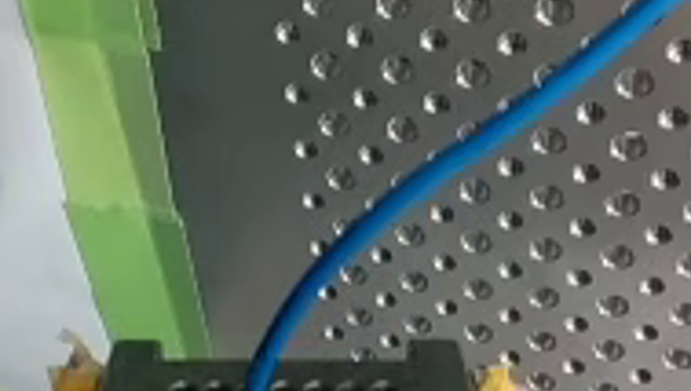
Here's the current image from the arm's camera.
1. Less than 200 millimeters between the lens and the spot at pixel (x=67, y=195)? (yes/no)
No.
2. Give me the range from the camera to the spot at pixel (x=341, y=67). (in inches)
Roughly 12.1 inches.
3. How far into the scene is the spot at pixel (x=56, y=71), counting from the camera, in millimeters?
Roughly 335 millimeters.
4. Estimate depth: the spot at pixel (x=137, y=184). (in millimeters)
Roughly 358 millimeters.
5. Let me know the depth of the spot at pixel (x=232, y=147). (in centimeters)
Roughly 33.7 centimeters.
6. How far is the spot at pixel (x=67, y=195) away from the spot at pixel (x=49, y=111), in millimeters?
Roughly 36 millimeters.
